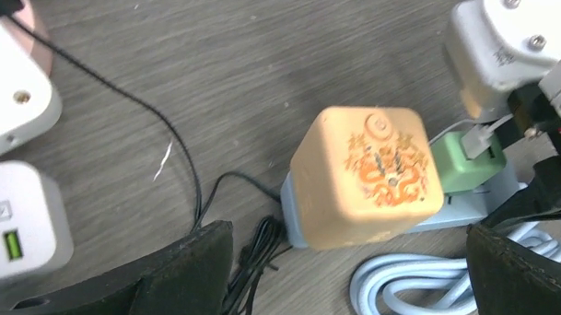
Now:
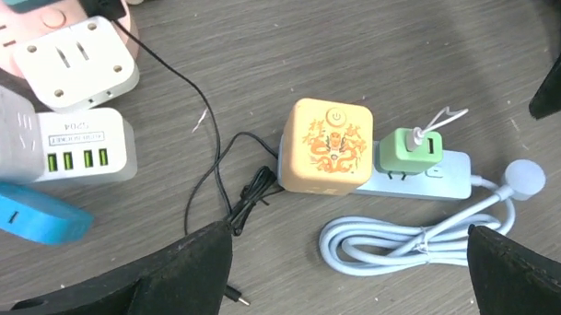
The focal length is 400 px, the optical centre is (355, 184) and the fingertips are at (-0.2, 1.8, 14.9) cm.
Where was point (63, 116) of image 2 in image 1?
out of view
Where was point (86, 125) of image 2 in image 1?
out of view
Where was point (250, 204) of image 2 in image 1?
[256, 274]
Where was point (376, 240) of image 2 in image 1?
[423, 281]
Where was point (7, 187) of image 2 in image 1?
out of view
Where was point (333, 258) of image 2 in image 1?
out of view
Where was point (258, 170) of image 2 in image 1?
[260, 223]
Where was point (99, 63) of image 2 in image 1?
out of view
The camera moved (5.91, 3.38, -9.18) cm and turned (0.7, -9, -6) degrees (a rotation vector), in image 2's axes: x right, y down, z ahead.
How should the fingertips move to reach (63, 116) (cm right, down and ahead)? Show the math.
Same point in image 1: out of view, so can't triangulate
Estimated depth ≈ 27.6 cm
Right of the camera ≈ -20.5 cm
Down from the camera ≈ -4.8 cm
From the fingertips = (right, down, depth) - fingertips = (-20.5, -4.8, 27.6) - (-0.2, 1.8, 14.9) = (-20.3, -6.6, 12.7) cm
Would closing now pinch that exact spot? no
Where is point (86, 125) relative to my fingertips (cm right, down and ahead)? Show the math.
Same point in image 1: out of view, so can't triangulate
Estimated depth ≈ 28.0 cm
Right of the camera ≈ -19.1 cm
Down from the camera ≈ -4.2 cm
From the fingertips = (right, down, depth) - fingertips = (-19.1, -4.2, 28.0) - (-0.2, 1.8, 14.9) = (-18.9, -6.0, 13.1) cm
Would closing now pinch that exact spot? no
